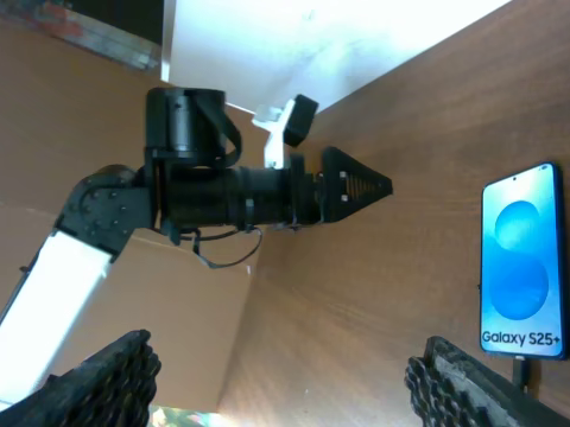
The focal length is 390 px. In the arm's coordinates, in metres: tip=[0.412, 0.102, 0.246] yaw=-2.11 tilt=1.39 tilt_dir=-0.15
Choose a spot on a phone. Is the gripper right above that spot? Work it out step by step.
Phone: at (523, 286)
Spot straight below the gripper: right of the picture
Error right in the picture ≈ -0.079 m
Error up in the picture ≈ 0.123 m
Picture right, in the arm's axes = (cos(yaw), sin(yaw)) = (cos(-2.11), sin(-2.11)) = (-0.513, -0.858)
Picture up, in the arm's axes = (-sin(yaw), cos(yaw)) = (0.858, -0.513)
Move = error right · picture right + error up · picture up = -0.079 · (-0.513, -0.858) + 0.123 · (0.858, -0.513) = (0.146, 0.005) m
Target = tip + move = (0.412, 0.102) + (0.146, 0.005) = (0.558, 0.107) m
Length of the move = √(0.146² + 0.005²) = 0.146 m
Lined up (within 0.02 m)? 0.146 ≥ 0.02, so no
